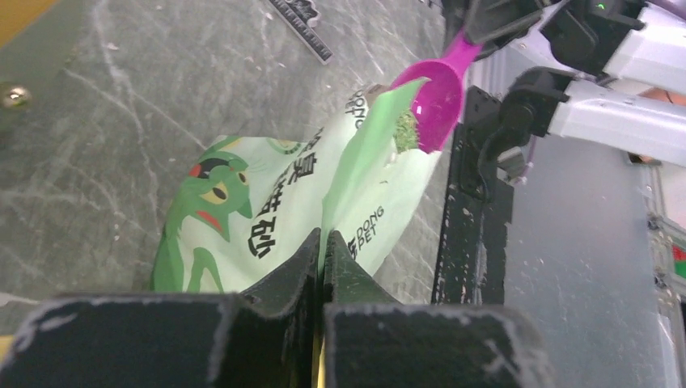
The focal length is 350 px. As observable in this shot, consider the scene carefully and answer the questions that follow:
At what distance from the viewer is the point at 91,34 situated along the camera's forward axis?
36.9 centimetres

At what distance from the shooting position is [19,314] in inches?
11.23

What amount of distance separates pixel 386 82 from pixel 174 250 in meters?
0.391

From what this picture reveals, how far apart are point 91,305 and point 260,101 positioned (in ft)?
1.384

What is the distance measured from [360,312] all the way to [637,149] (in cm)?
50.7

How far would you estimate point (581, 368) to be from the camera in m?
0.526

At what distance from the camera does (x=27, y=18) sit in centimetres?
25.6

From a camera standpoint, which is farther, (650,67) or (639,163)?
(639,163)

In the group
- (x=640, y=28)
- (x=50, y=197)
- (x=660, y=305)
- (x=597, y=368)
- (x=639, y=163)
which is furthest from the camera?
(x=639, y=163)

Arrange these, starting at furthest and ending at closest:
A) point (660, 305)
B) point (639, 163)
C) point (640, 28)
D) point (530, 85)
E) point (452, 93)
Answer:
point (639, 163) → point (660, 305) → point (530, 85) → point (640, 28) → point (452, 93)

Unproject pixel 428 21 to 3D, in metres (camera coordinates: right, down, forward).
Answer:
(0.150, -0.304, 0.603)

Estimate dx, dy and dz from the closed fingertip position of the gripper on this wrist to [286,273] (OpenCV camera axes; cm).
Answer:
(-0.9, 0.4, -5.4)

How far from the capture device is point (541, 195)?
23.48 inches

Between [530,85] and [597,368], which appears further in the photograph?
[597,368]

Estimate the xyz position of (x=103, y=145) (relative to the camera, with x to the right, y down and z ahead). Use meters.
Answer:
(-0.238, -0.050, 0.345)

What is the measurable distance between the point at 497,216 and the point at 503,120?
0.147 metres

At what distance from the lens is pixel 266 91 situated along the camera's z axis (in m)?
0.436

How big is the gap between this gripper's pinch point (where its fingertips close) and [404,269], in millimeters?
320

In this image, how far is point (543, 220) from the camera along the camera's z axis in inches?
22.90

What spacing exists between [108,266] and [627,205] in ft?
2.905

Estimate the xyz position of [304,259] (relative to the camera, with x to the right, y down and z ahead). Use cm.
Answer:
(-1.1, 1.9, 10.6)

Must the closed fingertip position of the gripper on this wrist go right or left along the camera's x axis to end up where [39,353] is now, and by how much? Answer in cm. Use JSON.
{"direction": "left", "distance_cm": 2.1}

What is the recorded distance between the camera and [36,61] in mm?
285

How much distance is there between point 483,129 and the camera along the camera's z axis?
0.529 meters

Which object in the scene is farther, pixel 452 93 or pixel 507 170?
pixel 507 170

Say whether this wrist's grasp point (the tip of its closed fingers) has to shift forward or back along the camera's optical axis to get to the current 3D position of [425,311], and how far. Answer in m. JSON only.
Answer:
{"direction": "back", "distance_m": 0.116}

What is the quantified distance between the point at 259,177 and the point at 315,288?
214mm
